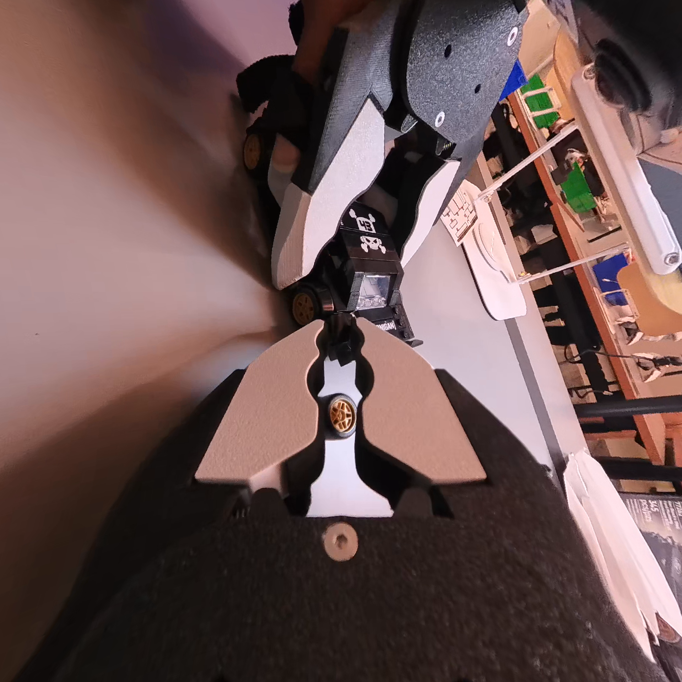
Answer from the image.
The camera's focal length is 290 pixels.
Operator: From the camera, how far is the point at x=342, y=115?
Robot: 10.6 centimetres.
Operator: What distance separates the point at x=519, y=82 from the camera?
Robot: 47.6 centimetres.
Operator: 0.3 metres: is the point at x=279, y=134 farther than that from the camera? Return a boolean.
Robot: False
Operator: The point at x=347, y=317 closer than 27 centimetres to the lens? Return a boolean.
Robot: True
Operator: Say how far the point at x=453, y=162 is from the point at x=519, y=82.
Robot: 51.5 centimetres.
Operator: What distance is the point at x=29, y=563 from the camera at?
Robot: 8.1 centimetres.
